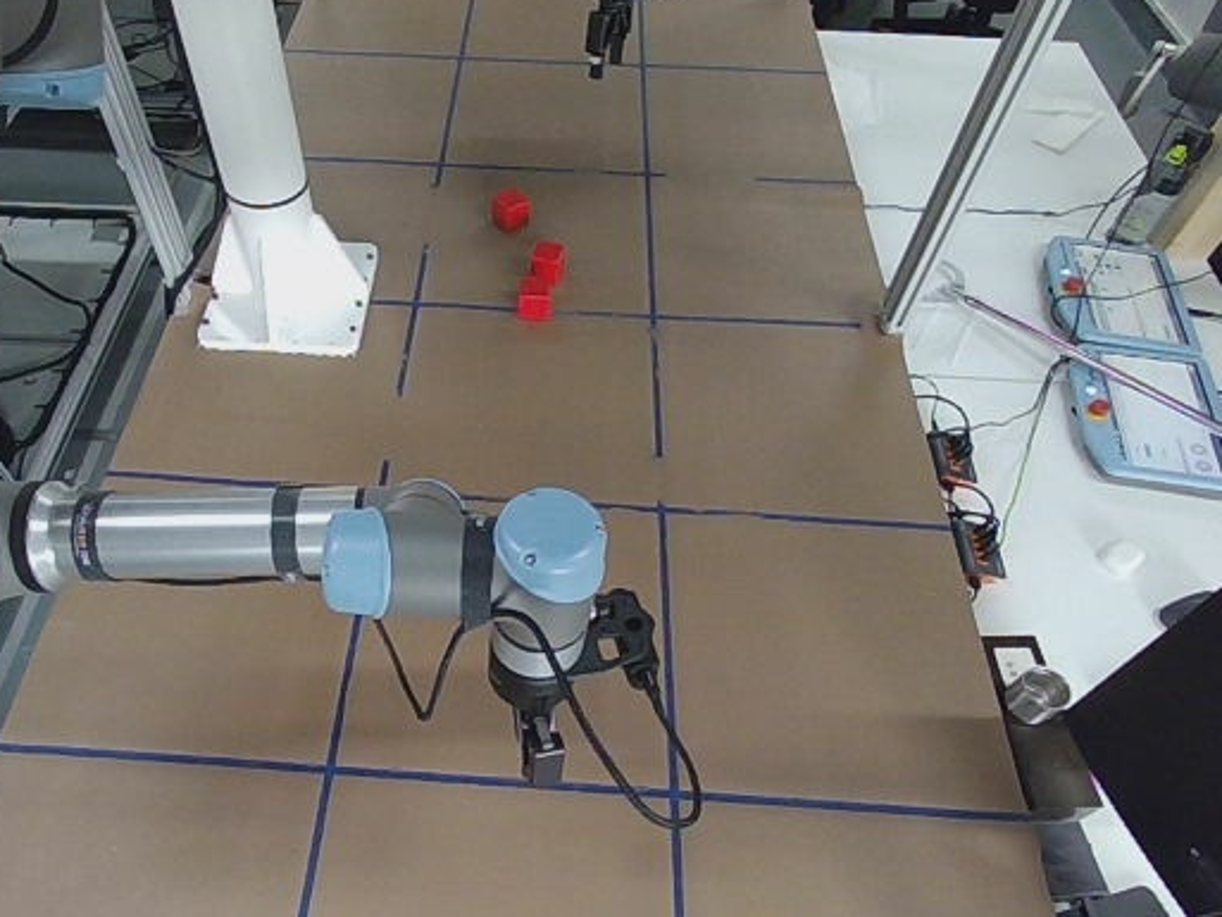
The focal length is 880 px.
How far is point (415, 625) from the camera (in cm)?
113.1
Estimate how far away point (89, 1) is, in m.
0.66
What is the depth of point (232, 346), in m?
1.41
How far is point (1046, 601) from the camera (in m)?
1.27
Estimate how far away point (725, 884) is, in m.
0.95
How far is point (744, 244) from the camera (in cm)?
158.0
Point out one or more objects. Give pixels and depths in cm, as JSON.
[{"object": "aluminium profile post", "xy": [1042, 3], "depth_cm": 102.0}, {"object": "metal cup", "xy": [1032, 699], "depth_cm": 108.4}, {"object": "black power strip orange", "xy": [951, 451], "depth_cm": 138.5}, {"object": "black monitor", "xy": [1168, 739], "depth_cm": 86.1}]
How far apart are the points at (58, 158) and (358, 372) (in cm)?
255.9
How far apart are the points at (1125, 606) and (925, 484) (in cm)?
33.5
